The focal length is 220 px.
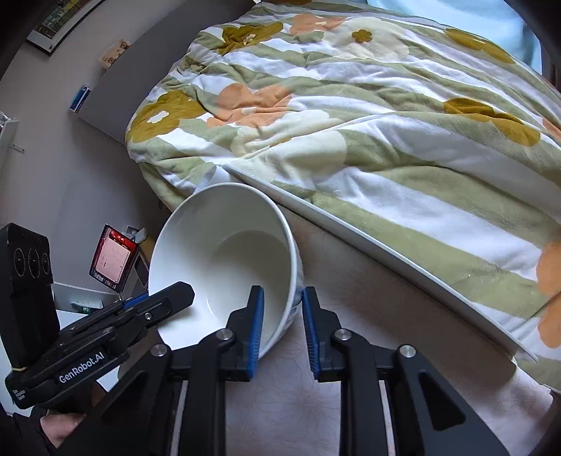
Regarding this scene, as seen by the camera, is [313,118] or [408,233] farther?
[313,118]

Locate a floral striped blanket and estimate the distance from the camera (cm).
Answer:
[368, 116], 31.9 cm

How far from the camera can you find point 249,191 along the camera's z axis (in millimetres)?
122

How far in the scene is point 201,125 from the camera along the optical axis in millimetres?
494

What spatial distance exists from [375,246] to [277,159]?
12.14 inches

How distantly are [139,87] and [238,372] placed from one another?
3.387 ft

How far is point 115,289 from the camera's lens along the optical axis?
30.14 inches

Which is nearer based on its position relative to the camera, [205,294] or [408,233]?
[205,294]

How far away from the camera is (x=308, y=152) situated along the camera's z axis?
1.123 feet

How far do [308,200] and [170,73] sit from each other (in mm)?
794

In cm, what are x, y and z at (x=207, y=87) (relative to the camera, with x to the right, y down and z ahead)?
(-23.9, -49.2, 54.2)

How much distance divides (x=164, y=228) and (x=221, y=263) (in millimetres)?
51

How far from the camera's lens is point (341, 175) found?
336 millimetres

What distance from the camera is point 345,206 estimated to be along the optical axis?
0.33 m

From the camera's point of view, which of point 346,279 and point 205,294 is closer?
point 346,279

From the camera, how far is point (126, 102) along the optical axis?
0.58 meters

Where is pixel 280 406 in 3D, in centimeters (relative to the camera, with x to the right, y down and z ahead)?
(0.0, 12.0, 12.1)

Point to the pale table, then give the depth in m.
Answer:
(368, 316), 0.115 m

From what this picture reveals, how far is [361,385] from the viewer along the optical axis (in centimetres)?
5.1
